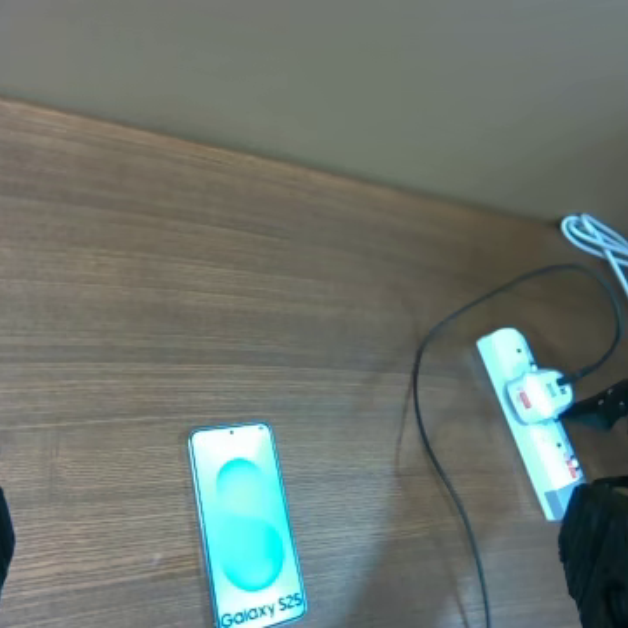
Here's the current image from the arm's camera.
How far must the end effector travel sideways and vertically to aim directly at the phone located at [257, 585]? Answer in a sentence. Move the gripper 24 millimetres to the left and 281 millimetres down.
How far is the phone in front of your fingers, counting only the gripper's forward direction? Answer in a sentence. I'd say 209 millimetres.
